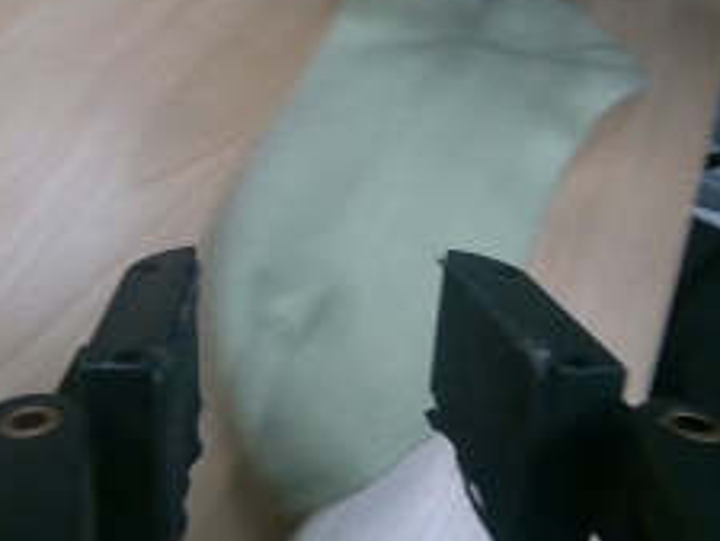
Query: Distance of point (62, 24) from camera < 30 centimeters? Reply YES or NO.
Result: YES.
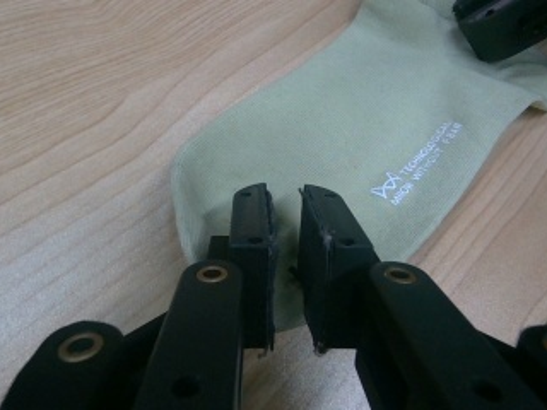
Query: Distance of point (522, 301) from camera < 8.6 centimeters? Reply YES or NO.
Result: NO.
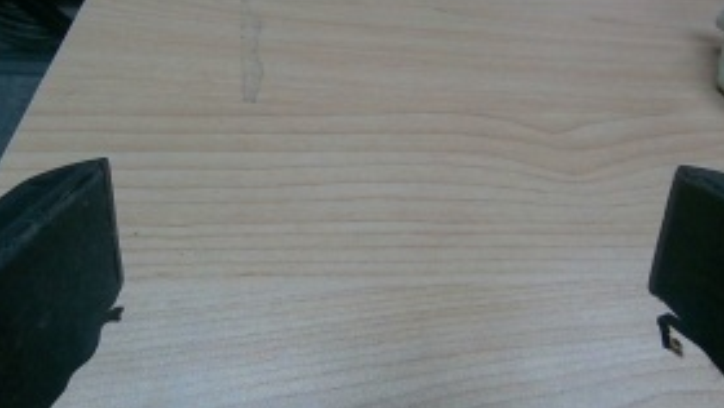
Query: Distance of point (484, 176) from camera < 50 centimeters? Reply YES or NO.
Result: YES.
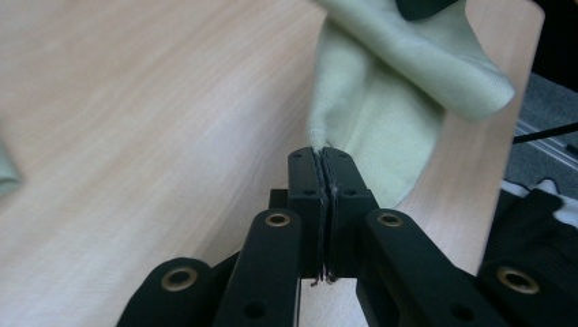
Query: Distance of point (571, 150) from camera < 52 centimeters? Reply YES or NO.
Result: NO.
